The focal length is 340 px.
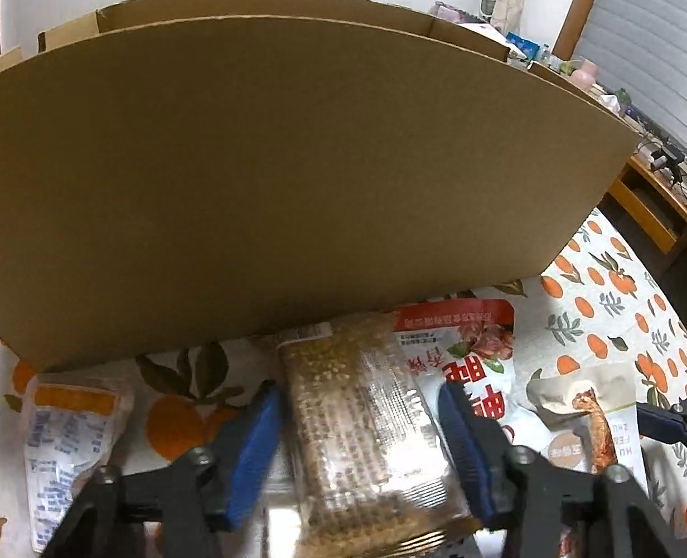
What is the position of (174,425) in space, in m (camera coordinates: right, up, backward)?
(-0.067, -0.055, -0.113)

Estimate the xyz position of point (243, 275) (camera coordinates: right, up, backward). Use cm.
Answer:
(-3.3, 0.2, -11.1)

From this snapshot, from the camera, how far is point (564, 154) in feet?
0.372

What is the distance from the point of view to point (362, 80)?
0.069 m

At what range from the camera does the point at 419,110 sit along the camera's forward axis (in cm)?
8.1

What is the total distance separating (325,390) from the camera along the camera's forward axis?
0.349 feet

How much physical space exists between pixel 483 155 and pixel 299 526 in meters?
0.134

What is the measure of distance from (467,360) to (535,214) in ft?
0.254

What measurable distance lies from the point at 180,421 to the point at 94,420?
0.036 m

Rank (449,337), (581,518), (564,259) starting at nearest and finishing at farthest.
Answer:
(581,518), (449,337), (564,259)

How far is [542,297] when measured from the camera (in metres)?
0.200

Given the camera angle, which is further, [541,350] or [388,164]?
[541,350]

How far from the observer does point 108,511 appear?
0.164ft

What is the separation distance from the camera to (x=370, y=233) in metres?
0.117

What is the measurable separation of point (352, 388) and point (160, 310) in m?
0.073

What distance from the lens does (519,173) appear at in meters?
0.115

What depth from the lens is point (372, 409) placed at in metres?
0.101

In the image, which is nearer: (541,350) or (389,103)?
(389,103)

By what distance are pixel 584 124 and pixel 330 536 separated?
168 mm

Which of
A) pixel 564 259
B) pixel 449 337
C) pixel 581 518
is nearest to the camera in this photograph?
pixel 581 518

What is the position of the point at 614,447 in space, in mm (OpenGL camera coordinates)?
(129, -79, -110)

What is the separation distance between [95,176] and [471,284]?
0.179 m
